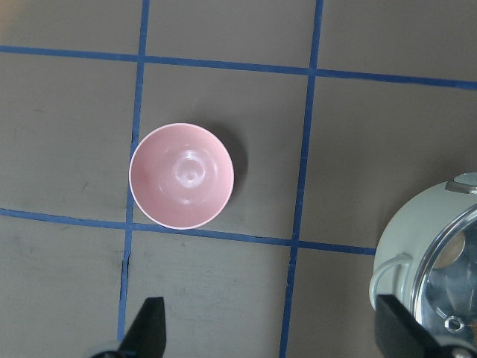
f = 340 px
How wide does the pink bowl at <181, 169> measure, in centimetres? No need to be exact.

around 13 cm

